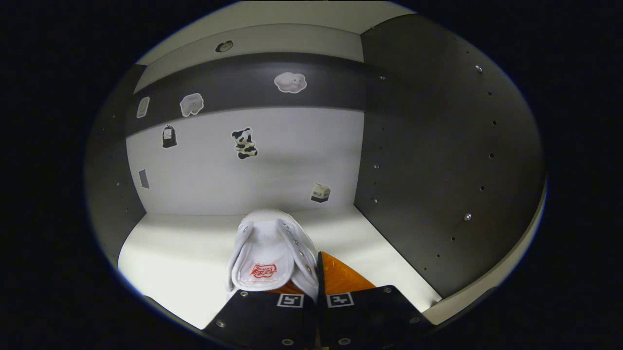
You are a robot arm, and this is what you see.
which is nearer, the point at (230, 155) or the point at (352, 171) The point at (230, 155)
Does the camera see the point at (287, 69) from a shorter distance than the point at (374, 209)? Yes
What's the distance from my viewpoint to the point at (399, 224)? Approximately 18.6 centimetres
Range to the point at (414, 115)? Approximately 14.2 centimetres
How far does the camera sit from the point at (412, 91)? Approximately 13.1 centimetres
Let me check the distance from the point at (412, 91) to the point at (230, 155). Approximately 27.8 centimetres
